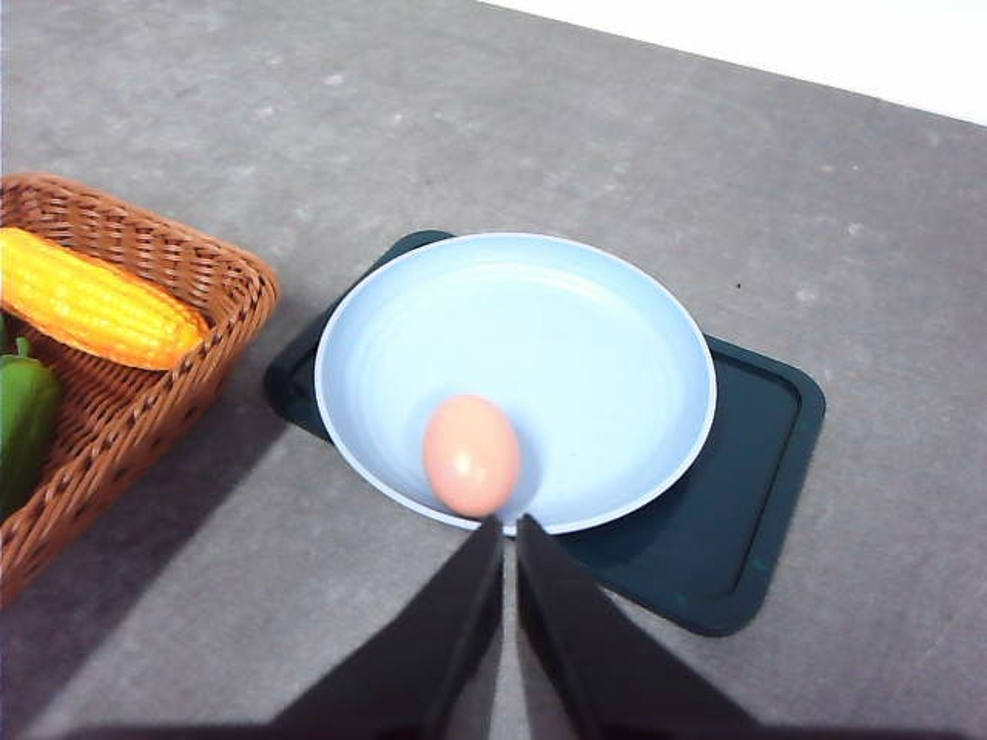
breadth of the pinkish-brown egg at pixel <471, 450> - 4.3 cm
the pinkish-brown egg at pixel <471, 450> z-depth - 29.7 cm
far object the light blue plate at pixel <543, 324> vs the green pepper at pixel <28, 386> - The light blue plate
